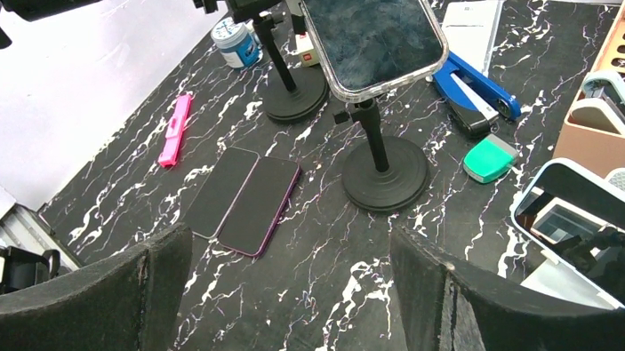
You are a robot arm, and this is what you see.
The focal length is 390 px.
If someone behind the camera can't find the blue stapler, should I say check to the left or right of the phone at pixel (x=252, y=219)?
right
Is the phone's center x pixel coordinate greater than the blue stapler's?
no
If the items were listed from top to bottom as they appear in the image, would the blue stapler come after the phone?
no
